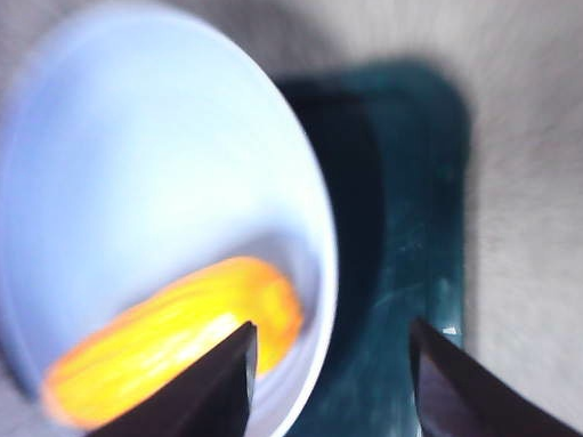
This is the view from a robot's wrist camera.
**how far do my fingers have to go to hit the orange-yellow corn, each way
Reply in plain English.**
You'd move 60 mm left, 38 mm down and 54 mm forward.

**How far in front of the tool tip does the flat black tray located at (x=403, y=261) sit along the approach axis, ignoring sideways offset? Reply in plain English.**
Estimated 68 mm.

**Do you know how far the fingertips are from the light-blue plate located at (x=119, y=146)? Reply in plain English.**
178 mm.

